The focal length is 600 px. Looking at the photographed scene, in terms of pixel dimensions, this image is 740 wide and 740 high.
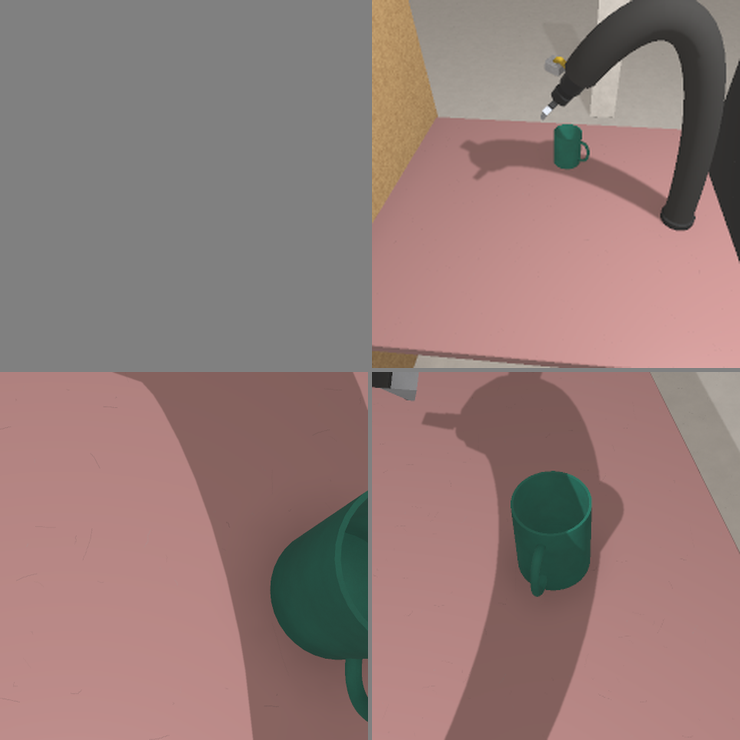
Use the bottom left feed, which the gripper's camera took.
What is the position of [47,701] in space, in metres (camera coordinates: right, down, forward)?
(-0.083, 0.089, 0.364)

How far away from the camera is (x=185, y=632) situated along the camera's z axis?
0.383 metres

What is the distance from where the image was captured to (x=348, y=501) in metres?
0.414

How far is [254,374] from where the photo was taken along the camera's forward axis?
1.386ft

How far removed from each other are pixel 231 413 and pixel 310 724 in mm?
213

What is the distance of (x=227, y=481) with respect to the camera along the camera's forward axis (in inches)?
15.95

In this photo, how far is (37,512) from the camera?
384 mm

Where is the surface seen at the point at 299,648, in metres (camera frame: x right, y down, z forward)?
(0.075, 0.060, 0.390)

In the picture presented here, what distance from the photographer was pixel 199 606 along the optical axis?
0.387 m

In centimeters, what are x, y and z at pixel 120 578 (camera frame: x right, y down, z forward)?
(-4.1, 1.4, 38.4)

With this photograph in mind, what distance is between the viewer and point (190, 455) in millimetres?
405

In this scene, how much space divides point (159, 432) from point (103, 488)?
54 millimetres

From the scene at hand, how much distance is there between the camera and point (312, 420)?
42.2 centimetres

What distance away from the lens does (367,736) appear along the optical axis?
386 millimetres
